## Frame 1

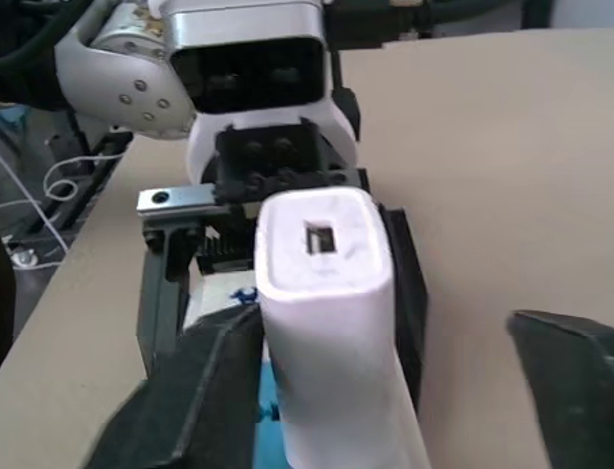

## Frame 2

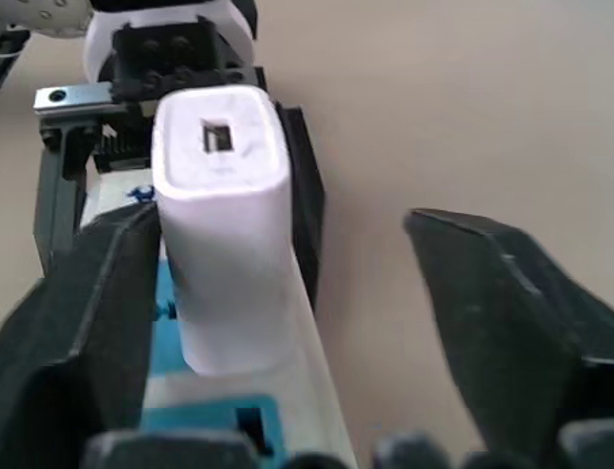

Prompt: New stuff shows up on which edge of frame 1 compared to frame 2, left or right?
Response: left

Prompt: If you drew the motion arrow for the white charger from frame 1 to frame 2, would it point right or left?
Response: left

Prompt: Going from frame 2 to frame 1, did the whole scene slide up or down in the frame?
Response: down

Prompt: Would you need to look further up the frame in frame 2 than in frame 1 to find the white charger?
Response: yes

